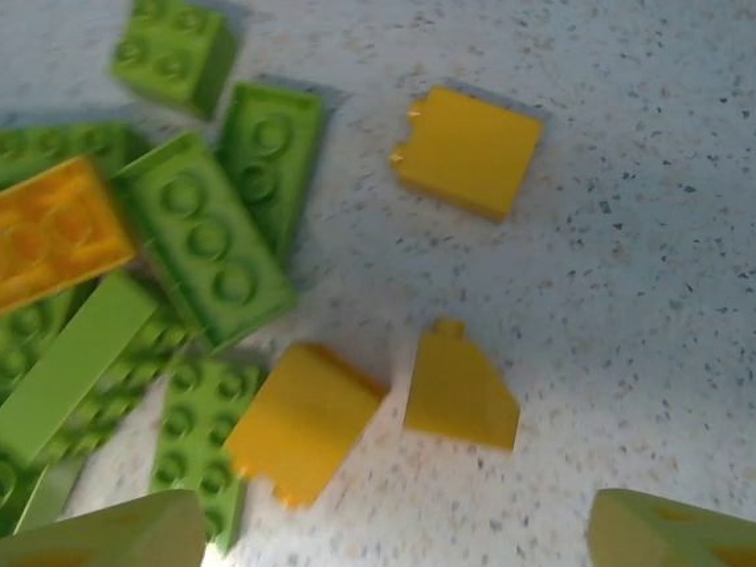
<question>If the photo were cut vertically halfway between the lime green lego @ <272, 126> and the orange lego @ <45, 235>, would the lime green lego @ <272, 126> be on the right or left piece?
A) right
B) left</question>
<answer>A</answer>
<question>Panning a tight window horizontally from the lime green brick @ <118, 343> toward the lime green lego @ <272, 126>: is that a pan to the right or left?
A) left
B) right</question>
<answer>B</answer>
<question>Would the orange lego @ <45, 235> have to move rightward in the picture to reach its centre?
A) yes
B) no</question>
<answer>A</answer>
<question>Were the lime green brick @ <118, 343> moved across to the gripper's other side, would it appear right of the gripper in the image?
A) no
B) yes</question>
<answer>B</answer>
